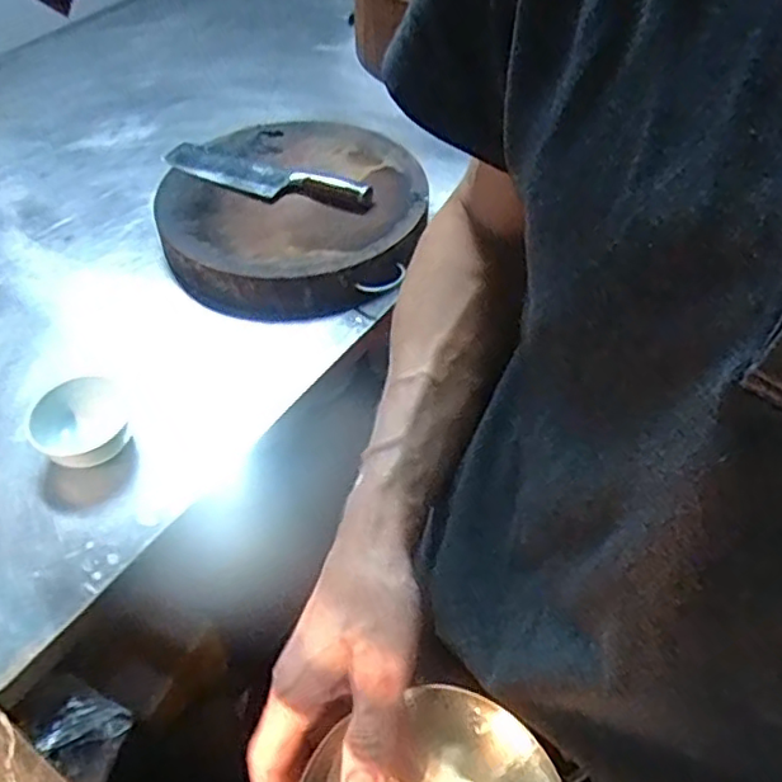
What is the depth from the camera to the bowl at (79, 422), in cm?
72.5
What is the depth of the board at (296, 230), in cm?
96.4
